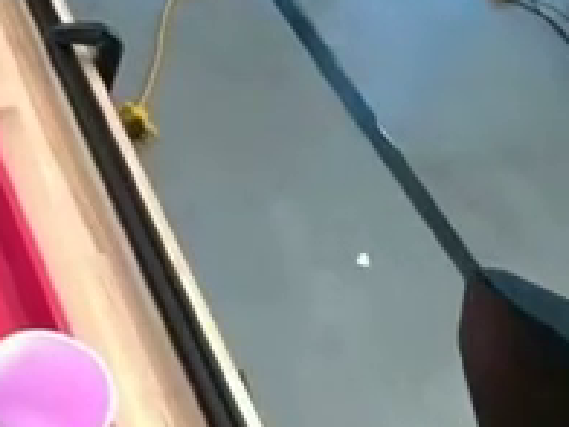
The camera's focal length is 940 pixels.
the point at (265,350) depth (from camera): 1.93 m
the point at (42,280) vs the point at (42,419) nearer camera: the point at (42,419)
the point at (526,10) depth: 3.50 m
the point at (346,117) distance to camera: 2.61 m
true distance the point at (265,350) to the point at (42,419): 1.33 m
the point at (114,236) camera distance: 0.79 m
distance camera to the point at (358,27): 2.98 m
